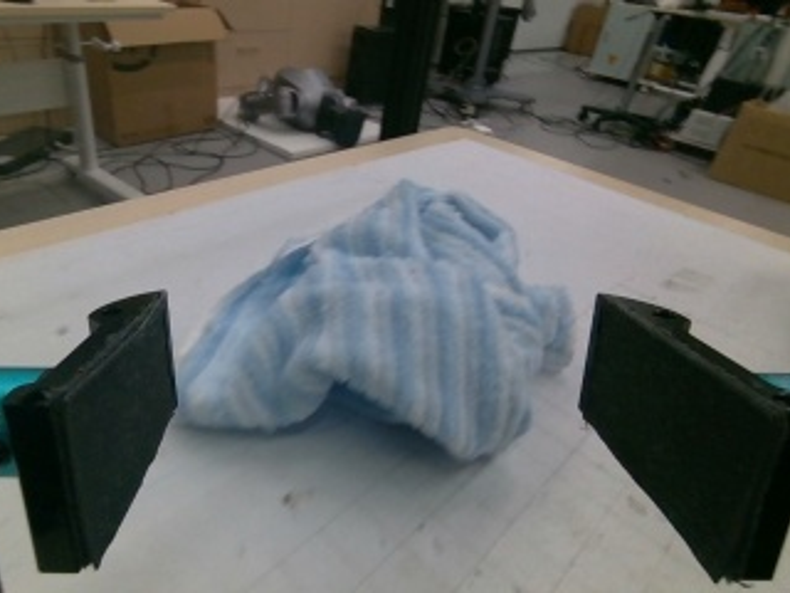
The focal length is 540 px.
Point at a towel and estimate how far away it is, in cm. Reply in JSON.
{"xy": [393, 322], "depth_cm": 21.5}
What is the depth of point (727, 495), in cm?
6.7
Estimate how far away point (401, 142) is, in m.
0.629
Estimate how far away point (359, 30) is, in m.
2.924
